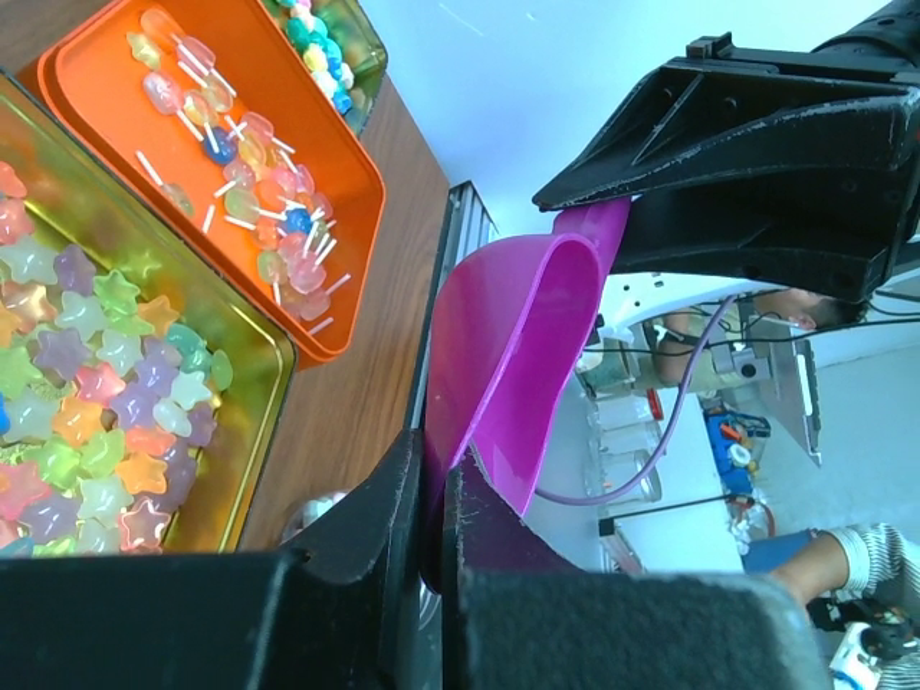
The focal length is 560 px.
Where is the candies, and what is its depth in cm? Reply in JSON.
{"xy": [86, 419], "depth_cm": 22.4}
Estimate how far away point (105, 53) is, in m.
0.290
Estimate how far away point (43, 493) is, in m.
0.202
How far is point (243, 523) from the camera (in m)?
0.228
